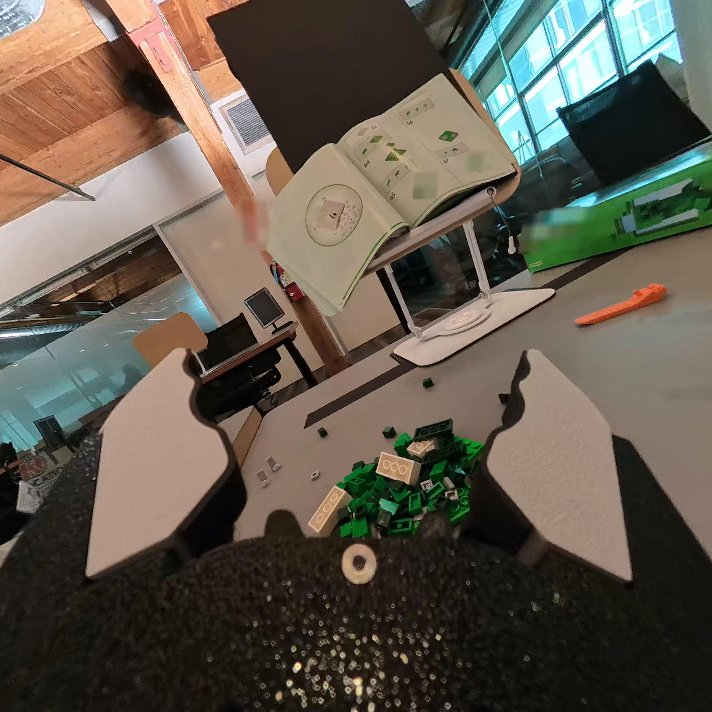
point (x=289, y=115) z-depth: 44 centimeters
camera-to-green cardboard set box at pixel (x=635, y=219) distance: 42 centimeters
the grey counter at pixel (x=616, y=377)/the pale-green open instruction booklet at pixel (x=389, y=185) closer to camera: The grey counter
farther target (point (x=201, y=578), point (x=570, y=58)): Point (x=570, y=58)
